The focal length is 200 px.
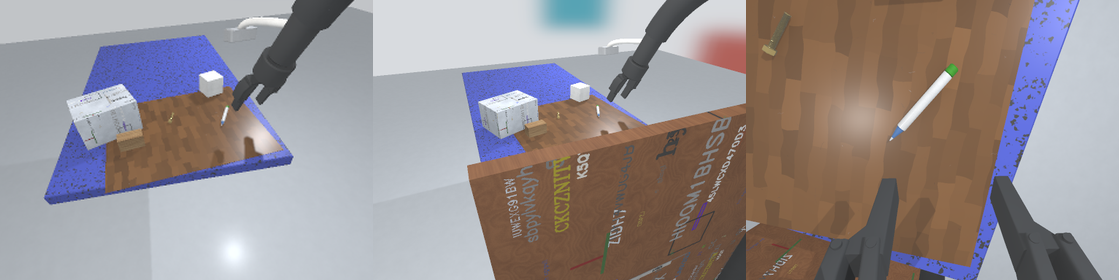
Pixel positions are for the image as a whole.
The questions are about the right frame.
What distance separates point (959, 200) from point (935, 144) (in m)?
0.061

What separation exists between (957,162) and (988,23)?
0.405 ft

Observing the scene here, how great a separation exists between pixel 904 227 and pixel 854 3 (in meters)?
0.215

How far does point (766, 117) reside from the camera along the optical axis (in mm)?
201

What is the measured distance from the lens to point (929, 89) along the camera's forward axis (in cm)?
17.8

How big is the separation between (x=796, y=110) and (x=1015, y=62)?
209 mm

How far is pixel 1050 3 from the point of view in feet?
0.553

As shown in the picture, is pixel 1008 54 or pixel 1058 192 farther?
pixel 1058 192

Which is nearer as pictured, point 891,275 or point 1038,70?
point 1038,70

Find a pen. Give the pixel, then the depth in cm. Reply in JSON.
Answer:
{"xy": [925, 100], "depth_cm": 17.9}

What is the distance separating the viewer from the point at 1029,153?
112.4 cm

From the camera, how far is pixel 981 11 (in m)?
0.172

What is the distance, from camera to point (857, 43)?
0.183 metres

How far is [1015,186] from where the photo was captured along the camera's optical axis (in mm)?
1159

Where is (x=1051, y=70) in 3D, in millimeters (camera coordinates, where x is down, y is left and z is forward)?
(-61, -103, 177)

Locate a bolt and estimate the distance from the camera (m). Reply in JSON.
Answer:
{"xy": [776, 35], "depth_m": 0.181}

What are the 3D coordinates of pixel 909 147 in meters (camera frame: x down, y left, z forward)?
(0.008, 0.021, 0.196)

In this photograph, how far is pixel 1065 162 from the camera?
3.670ft

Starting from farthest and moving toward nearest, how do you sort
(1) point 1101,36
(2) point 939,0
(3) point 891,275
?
(1) point 1101,36 > (3) point 891,275 > (2) point 939,0
